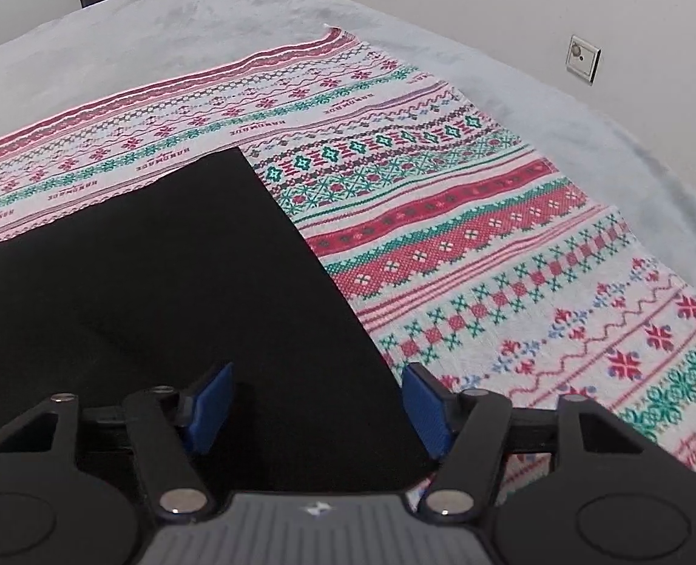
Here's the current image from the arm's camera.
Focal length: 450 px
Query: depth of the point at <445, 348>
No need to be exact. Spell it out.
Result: seventeen centimetres
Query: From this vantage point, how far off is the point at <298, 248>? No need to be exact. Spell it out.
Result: twenty-one centimetres
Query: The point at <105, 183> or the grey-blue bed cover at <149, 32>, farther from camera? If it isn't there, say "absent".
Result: the grey-blue bed cover at <149, 32>
